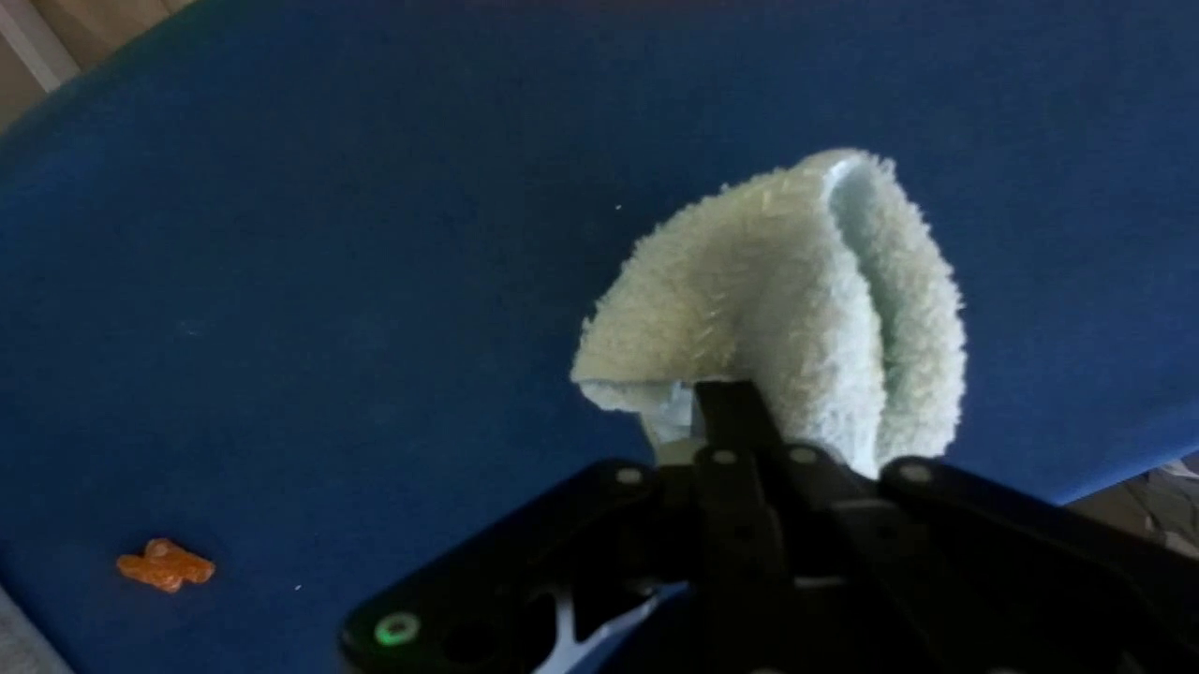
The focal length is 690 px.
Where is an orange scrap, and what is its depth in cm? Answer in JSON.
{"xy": [166, 565], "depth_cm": 30.7}
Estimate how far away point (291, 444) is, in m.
0.300
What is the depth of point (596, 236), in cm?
27.5
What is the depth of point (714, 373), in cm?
17.9
